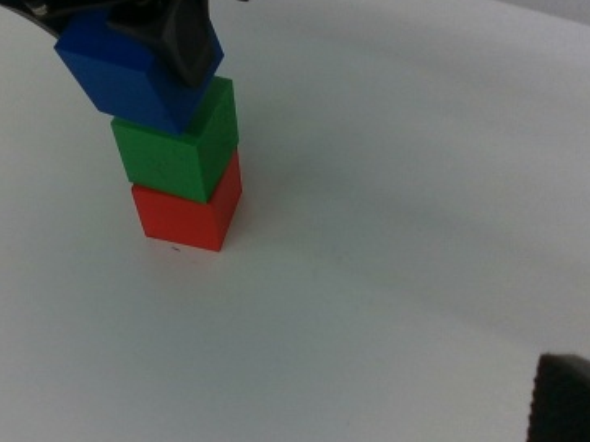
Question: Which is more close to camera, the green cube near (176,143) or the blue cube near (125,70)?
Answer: the blue cube

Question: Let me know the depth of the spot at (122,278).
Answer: 43.9 cm

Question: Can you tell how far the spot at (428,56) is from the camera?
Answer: 55.7 cm

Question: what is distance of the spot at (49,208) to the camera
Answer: 46.5 cm

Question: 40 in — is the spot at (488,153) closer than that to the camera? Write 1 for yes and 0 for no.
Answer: 1

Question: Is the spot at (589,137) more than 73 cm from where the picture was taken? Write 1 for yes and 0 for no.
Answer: 0

